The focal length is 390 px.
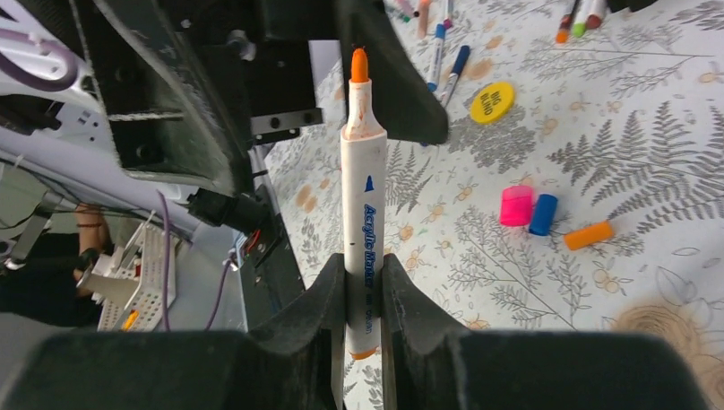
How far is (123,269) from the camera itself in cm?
106.4

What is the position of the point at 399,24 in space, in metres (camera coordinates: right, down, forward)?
(0.064, -0.311, 0.672)

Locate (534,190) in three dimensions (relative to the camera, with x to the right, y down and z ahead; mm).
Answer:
(148, -12, 330)

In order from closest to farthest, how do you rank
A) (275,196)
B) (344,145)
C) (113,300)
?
(344,145) < (275,196) < (113,300)

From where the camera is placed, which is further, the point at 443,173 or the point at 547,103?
the point at 443,173

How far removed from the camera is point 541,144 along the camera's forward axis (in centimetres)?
34.5

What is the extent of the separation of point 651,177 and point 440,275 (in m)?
0.182

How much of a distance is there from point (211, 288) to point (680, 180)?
721mm

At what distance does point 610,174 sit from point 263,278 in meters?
0.482

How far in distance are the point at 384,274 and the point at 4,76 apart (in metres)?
0.410

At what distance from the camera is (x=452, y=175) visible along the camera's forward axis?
1.344ft

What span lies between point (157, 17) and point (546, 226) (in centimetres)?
28.1

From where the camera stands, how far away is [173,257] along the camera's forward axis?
0.998 metres

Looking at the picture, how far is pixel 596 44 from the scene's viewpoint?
0.352 metres

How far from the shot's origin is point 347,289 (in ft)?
0.408

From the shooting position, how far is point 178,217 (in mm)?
959

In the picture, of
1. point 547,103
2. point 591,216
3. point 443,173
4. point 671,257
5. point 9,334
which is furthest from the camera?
point 9,334

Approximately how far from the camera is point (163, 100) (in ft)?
0.485

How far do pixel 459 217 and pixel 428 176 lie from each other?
77 millimetres

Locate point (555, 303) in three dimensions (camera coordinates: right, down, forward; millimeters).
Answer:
(139, 71, 274)

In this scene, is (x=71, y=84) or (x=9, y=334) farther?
(x=9, y=334)

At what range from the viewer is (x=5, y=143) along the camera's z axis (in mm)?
767

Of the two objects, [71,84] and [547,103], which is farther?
[547,103]
